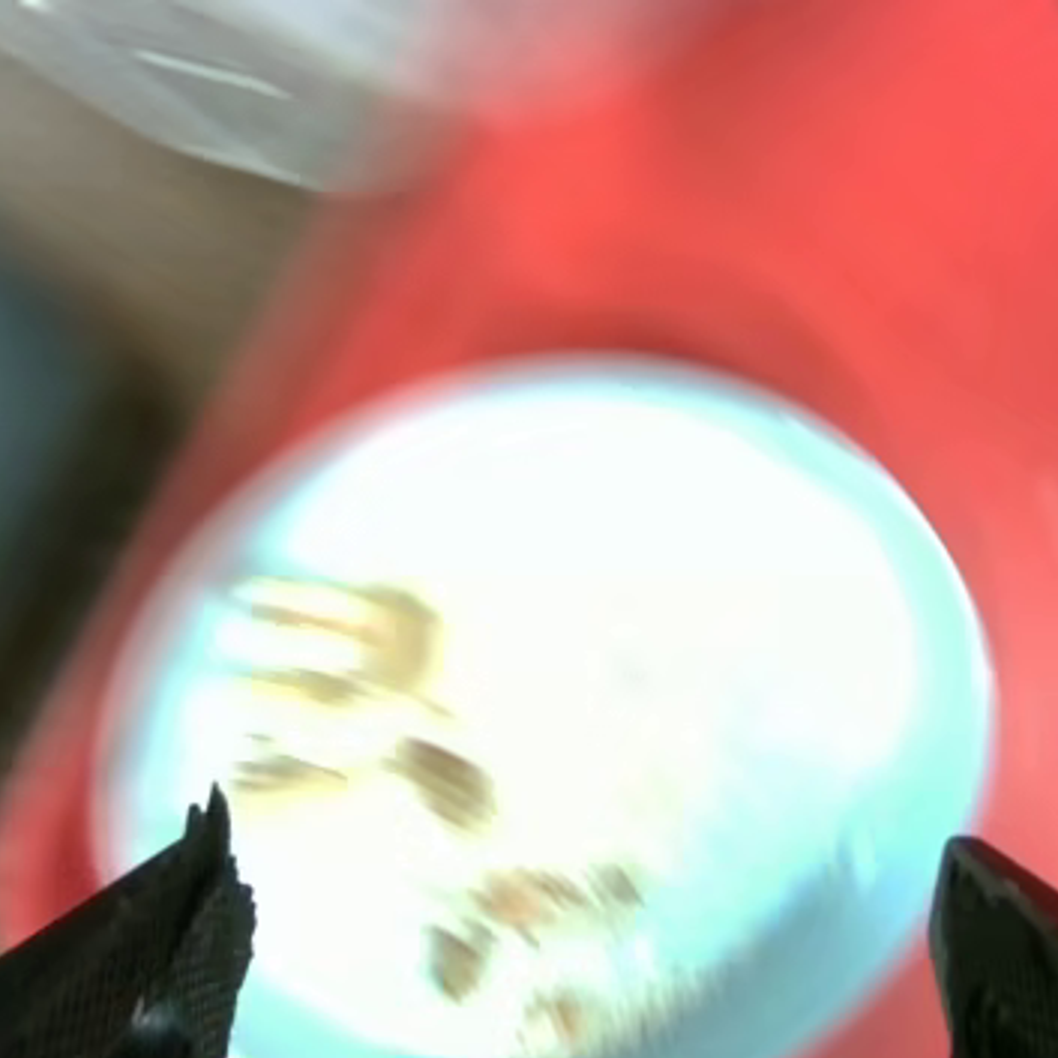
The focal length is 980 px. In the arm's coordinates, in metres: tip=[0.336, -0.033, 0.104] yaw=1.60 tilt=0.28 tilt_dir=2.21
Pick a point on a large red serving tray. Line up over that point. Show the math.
Large red serving tray: at (1002, 220)
Going straight down, the gripper lands at: (460, 556)
Error right in the picture ≈ 0.120 m
Error up in the picture ≈ 0.066 m
Picture right, in the arm's axes = (cos(yaw), sin(yaw)) = (cos(1.60), sin(1.60)) = (-0.029, 1.000)
Picture up, in the arm's axes = (-sin(yaw), cos(yaw)) = (-1.000, -0.029)
Move = error right × picture right + error up × picture up = 0.120 × (-0.029, 1.000) + 0.066 × (-1.000, -0.029) = (-0.069, 0.118) m
Goal = tip + move = (0.336, -0.033) + (-0.069, 0.118) = (0.267, 0.085) m
Distance to move = √((-0.069)² + 0.118²) = 0.137 m
Lined up before the move (within 0.02 m)? 0.137 ≥ 0.02, so no
